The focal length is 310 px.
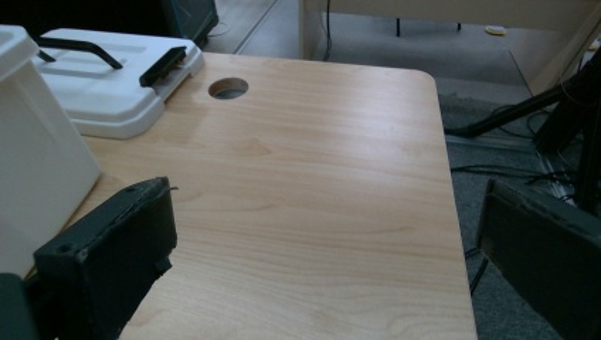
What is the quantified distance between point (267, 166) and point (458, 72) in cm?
163.8

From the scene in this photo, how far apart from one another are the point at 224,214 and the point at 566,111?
1.288 meters

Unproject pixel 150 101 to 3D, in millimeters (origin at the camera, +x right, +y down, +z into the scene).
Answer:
(-160, -74, 330)

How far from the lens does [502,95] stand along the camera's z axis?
1450 millimetres

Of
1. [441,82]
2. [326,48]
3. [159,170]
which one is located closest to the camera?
[159,170]

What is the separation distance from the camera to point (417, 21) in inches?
79.57

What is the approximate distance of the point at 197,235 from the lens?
0.787ft

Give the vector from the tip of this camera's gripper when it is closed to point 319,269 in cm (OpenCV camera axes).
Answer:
(0.5, 6.5, 10.7)

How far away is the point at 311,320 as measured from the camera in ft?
0.645

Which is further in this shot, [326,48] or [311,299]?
[326,48]

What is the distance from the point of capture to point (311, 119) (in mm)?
337

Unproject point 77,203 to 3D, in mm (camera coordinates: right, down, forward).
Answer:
(-187, 28, 256)

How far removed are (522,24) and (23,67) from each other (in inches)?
61.71

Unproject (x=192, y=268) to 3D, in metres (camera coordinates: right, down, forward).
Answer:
(-0.078, 0.071, 0.221)

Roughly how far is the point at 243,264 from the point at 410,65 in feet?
5.498

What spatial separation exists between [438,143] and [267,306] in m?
0.225

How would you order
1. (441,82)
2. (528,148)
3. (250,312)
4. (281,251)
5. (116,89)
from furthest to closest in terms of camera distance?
(441,82) → (528,148) → (116,89) → (281,251) → (250,312)

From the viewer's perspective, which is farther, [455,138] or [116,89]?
[455,138]

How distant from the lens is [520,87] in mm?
1496

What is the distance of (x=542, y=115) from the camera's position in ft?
4.379

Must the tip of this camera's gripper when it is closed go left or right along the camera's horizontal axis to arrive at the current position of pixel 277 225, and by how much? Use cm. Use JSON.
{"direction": "left", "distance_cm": 2.7}

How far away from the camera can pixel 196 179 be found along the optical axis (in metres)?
0.280

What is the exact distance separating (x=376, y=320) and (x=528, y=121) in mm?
1487

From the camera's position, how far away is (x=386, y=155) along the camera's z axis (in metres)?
0.298

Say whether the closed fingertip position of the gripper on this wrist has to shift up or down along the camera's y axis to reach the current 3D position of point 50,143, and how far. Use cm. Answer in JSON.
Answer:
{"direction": "up", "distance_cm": 2.5}

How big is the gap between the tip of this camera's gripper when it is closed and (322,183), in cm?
16.3
